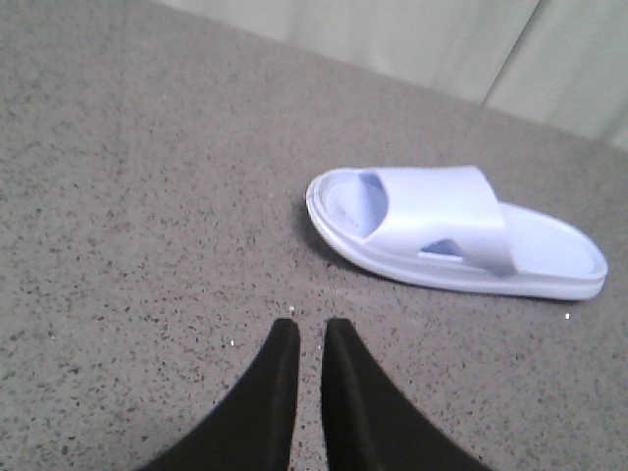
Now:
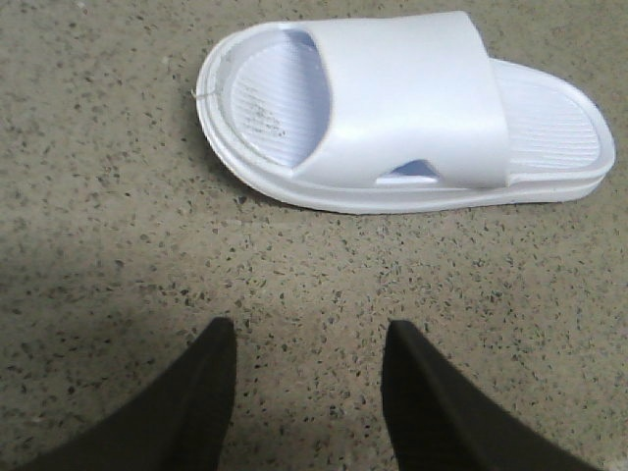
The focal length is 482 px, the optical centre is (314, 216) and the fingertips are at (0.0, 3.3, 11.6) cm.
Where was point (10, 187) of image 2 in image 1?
[197, 238]
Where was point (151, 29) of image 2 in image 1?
[276, 173]
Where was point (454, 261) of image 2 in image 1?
[484, 327]
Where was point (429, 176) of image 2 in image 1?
[456, 256]
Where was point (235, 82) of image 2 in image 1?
[329, 194]
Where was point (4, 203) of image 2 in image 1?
[193, 245]
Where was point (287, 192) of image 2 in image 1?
[360, 256]
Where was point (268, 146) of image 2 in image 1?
[348, 228]
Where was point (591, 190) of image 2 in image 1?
[594, 294]
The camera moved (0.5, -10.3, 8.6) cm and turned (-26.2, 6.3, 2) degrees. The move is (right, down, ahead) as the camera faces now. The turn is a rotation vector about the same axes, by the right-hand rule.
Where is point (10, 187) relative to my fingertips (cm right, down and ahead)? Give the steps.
In image 1: (197, 238)
Lens distortion: small
Corrected for the turn = (197, 238) rotated by (26.2, -6.3, -2) degrees = (122, 8)
Disparity in y = 8 − 187 = -179 px
Pixels from centre = 8 − 216 = -208 px
Depth = (focal length × move down − pixels from centre × move ahead) / disparity = (482 × (-10.3) − (-208) × 8.6) / (-179) = (-4964.6 − (-1788.8)) / (-179) = -3175.8 / (-179) = 17.7 cm
Right of the camera ≈ -11.0 cm
Down from the camera ≈ -1.0 cm
From the fingertips = (right, down, depth) − fingertips = (-11.0, -1.0, 17.7) − (0.0, 3.3, 11.6) = (-11.0, -4.3, 6.1) cm
Between the fingers? no
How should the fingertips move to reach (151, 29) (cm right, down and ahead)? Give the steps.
In image 1: (276, 173)
Lens distortion: small
Corrected for the turn = (276, 173) rotated by (26.2, -6.3, -2) degrees = (204, -77)
Disparity in y = -77 − 29 = -106 px
Pixels from centre = -77 − 216 = -293 px
Depth = (focal length × move down − pixels from centre × move ahead) / disparity = (482 × (-10.3) − (-293) × 8.6) / (-106) = (-4964.6 − (-2519.8)) / (-106) = -2444.8 / (-106) = 23.1 cm
Right of the camera = (x − centre x) × depth / focal length = (151 − 314) × 23.1 / 482 = -7.8 cm
Down from the camera = (y − centre y) × depth / focal length = (29 − 216) × 23.1 / 482 = -9.0 cm
From the fingertips = (right, down, depth) − fingertips = (-7.8, -9.0, 23.1) − (0.0, 3.3, 11.6) = (-7.8, -12.3, 11.5) cm
Between the fingers? no
